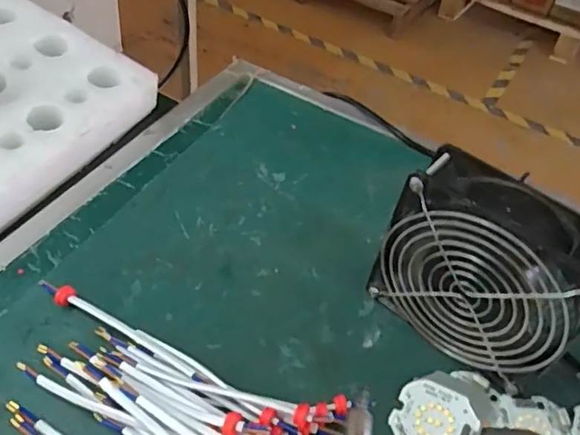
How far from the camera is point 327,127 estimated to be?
1.751ft

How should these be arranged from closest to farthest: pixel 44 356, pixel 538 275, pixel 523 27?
pixel 538 275, pixel 44 356, pixel 523 27

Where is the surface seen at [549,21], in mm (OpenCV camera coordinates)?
(965, -728, 2114)

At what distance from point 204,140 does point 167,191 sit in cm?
7.2

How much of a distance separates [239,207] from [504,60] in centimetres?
198.4

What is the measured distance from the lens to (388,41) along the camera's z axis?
210.6cm

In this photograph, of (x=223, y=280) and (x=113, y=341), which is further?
(x=223, y=280)

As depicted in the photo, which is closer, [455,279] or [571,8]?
[455,279]

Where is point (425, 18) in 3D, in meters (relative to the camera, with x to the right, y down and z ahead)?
(0.538, -0.792, 2.246)

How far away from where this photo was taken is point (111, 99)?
0.46m

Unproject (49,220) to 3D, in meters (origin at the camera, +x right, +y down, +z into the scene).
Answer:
(-0.180, 0.002, 0.410)

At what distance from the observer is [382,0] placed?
215.5 cm

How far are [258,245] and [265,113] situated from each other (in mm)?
162

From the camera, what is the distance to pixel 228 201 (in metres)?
0.45

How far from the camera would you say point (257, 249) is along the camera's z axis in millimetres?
416

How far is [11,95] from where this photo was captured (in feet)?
1.45

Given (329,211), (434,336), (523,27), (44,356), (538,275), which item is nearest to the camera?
(538,275)

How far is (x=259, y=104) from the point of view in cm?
53.8

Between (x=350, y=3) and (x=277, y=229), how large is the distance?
1.95m

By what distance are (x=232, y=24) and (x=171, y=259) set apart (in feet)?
6.20

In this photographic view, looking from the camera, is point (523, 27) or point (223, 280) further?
point (523, 27)

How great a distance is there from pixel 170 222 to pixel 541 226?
0.843 feet

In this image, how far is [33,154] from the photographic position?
41.1 centimetres
